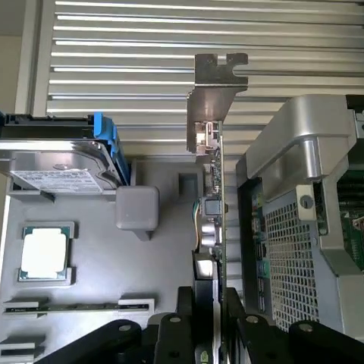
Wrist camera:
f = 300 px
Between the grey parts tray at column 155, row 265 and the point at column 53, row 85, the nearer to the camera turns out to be the grey parts tray at column 155, row 265.
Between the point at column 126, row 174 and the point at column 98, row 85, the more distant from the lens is the point at column 98, row 85.
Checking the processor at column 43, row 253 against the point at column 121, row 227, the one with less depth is the point at column 121, row 227.
